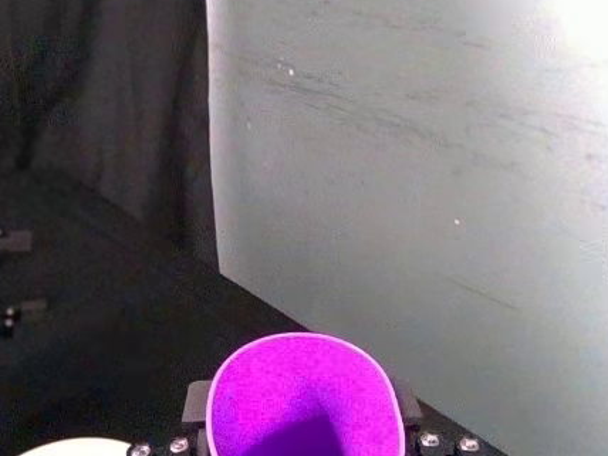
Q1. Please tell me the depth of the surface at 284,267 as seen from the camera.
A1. 1.038 meters

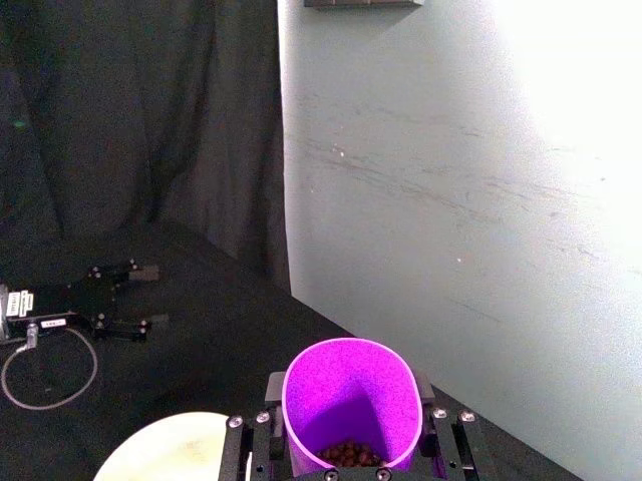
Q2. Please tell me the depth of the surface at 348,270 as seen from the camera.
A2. 0.974 meters

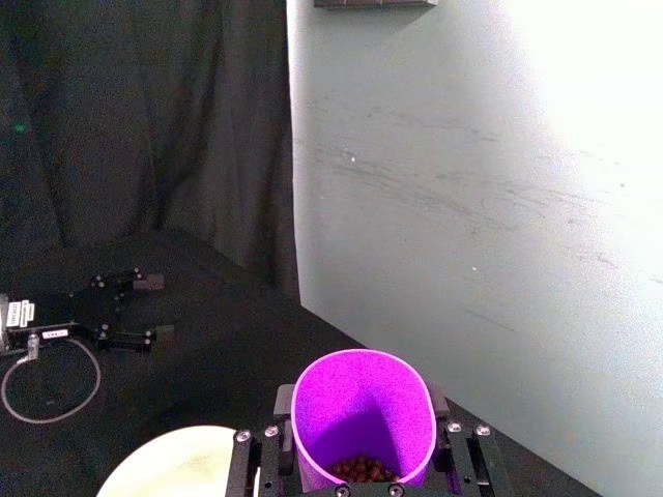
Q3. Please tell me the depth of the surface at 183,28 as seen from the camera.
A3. 0.773 meters

